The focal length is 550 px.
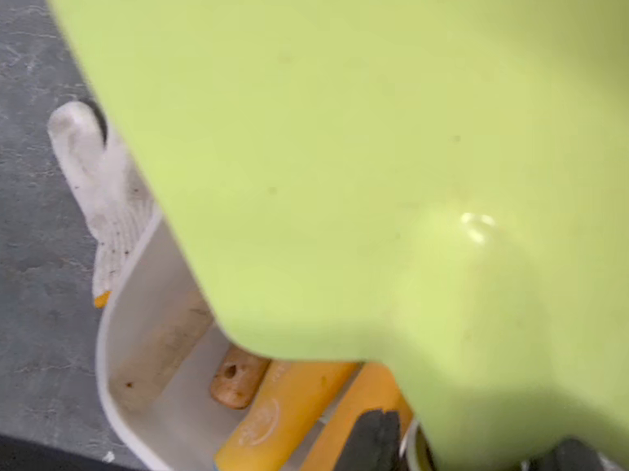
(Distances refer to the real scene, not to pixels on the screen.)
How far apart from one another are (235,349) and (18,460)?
0.158 m

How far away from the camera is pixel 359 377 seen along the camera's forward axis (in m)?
0.247

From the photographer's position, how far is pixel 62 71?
0.465m

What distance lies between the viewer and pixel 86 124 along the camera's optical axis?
42.9cm

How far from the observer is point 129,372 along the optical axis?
29.1 cm

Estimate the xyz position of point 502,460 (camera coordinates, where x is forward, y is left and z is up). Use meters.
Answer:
(0.074, -0.025, -0.028)

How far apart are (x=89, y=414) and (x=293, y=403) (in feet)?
0.596

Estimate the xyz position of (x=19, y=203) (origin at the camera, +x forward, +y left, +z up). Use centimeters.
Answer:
(45.5, 19.8, 2.6)

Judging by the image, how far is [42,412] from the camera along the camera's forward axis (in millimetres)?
408

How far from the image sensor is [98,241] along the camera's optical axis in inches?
15.81

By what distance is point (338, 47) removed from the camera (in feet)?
0.146

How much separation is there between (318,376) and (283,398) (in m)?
0.016

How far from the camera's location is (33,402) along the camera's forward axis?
0.413m

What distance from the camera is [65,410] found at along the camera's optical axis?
0.400m

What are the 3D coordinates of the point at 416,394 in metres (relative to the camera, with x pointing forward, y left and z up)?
(0.074, -0.014, -0.019)
